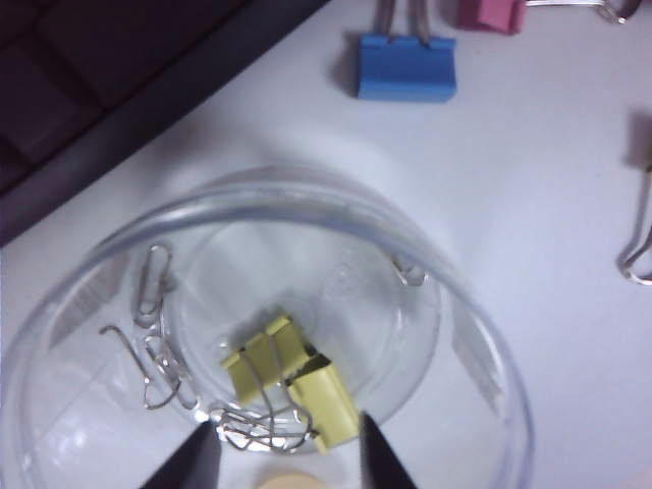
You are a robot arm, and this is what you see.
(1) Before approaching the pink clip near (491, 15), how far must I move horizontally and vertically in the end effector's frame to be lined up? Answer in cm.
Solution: 5 centimetres right, 7 centimetres up.
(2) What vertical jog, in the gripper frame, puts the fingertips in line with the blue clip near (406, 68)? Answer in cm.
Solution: 6 centimetres up.
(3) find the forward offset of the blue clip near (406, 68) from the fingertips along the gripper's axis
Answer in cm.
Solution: 6 centimetres.
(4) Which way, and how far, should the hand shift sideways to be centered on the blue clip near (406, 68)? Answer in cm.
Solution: 3 centimetres right.
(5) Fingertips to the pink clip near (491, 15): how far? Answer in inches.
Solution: 4 inches.
